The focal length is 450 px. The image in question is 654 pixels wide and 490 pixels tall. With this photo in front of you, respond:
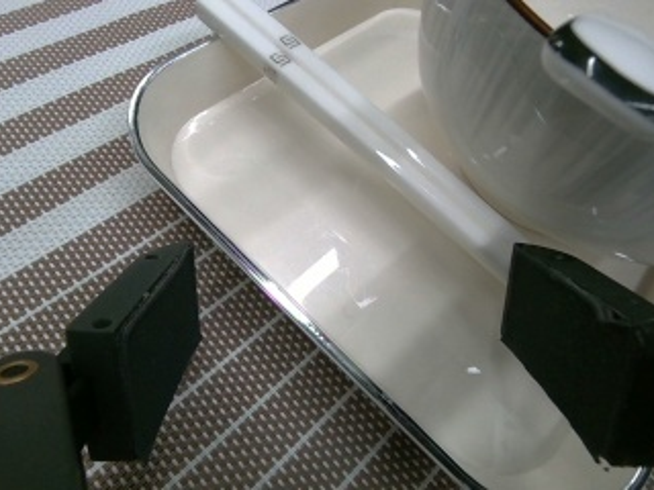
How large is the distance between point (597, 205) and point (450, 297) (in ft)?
0.149

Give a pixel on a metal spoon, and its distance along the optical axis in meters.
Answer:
(622, 66), 0.047 meters

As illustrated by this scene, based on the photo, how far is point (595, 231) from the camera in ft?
0.306

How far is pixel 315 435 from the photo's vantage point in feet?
0.330

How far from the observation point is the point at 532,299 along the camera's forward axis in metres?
0.086

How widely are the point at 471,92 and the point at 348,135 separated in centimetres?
3.6

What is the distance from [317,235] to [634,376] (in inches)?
3.07

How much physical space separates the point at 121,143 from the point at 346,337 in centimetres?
8.6

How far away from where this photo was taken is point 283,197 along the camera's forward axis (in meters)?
0.127

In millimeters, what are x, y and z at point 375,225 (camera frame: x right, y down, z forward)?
(14, -6, 128)

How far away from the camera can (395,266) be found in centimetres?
12.3

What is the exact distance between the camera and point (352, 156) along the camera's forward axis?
0.456ft

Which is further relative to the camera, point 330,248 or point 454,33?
point 330,248

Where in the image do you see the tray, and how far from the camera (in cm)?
(227, 162), 12.9 cm

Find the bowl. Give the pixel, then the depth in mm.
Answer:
[514, 131], 87 mm

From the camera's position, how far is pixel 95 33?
14.8 cm

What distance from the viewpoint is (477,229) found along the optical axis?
9.9 centimetres

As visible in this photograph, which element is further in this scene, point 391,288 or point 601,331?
point 391,288

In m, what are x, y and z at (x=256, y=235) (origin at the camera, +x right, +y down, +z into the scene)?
(-0.019, -0.002, 0.119)

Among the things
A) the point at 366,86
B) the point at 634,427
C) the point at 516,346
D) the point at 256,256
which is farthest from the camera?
the point at 366,86
